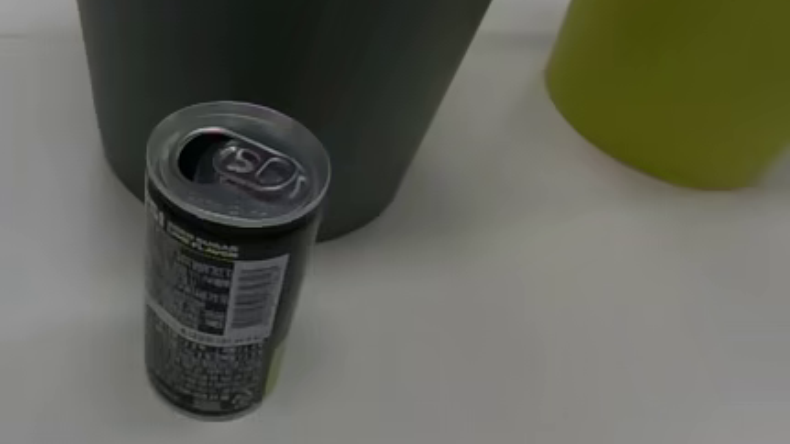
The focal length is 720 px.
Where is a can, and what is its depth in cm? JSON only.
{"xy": [231, 217], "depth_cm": 19.3}
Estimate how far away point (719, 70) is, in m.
0.37
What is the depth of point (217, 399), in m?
0.26
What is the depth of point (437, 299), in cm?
33.0
